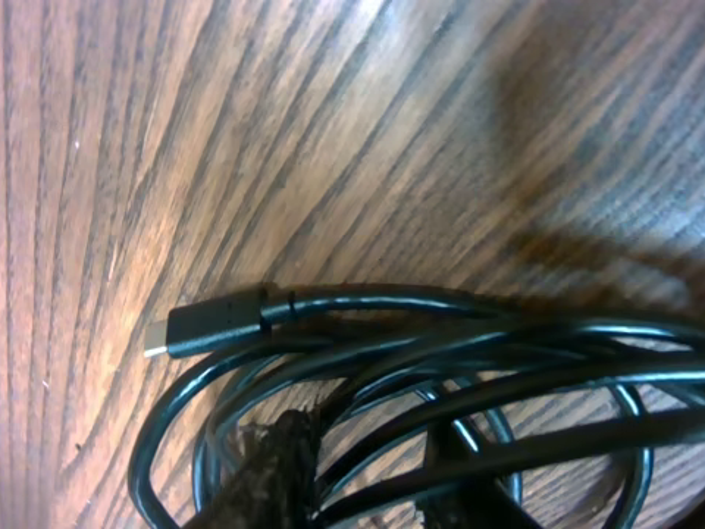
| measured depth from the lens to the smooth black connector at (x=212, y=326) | 10.7cm |
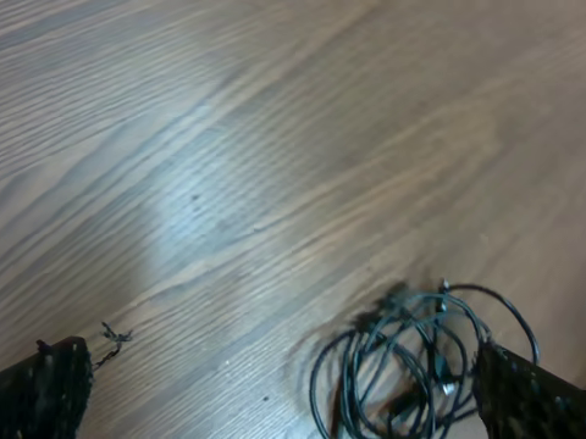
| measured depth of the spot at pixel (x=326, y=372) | 35.1cm |
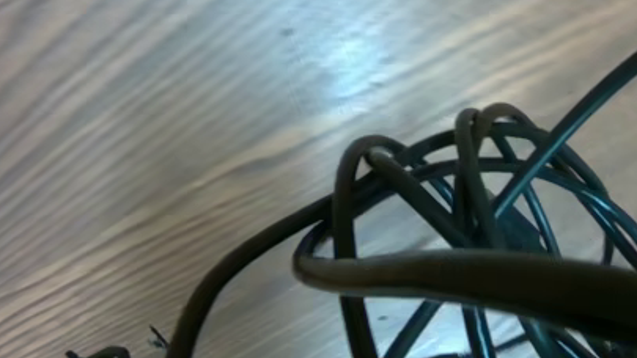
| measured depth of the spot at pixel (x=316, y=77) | 29.2cm |
